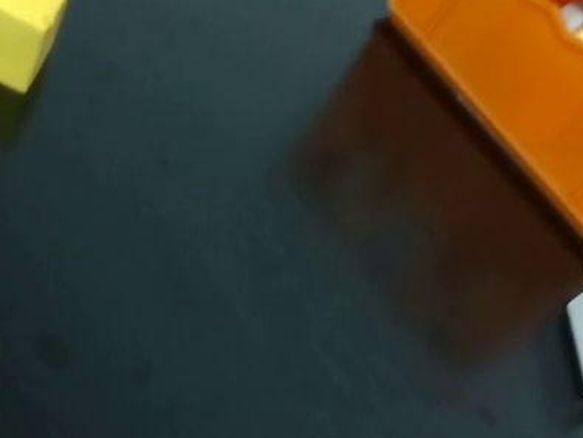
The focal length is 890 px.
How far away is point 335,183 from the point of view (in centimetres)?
43.5

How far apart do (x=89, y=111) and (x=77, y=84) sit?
0.60 inches

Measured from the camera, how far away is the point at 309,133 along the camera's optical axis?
17.66 inches

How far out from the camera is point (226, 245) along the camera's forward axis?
0.38 metres

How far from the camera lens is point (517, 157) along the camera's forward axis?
0.52 metres

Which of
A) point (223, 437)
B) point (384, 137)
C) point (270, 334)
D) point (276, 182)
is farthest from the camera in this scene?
point (384, 137)

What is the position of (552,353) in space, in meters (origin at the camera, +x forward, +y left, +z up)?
(0.434, -0.124, -0.064)

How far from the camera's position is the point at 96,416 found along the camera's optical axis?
30.1 cm

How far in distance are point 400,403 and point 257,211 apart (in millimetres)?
104

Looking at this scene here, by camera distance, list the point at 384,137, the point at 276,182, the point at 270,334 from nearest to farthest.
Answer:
the point at 270,334 → the point at 276,182 → the point at 384,137

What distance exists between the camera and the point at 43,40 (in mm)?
366

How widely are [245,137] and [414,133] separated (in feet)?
0.36

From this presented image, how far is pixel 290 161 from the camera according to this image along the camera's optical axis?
0.43 metres

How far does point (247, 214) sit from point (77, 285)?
9.2 cm

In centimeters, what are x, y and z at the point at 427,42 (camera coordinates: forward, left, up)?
(53.8, -7.8, 10.2)

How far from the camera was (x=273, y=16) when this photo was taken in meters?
0.49

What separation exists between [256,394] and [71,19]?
19.7cm

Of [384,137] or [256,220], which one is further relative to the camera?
[384,137]

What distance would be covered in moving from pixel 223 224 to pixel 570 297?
7.63 inches

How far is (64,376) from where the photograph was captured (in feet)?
1.00

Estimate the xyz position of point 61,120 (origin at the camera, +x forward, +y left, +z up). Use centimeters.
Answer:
(37.6, 9.7, 4.2)

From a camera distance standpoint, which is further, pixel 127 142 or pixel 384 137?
pixel 384 137

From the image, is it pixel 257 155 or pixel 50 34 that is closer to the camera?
pixel 50 34
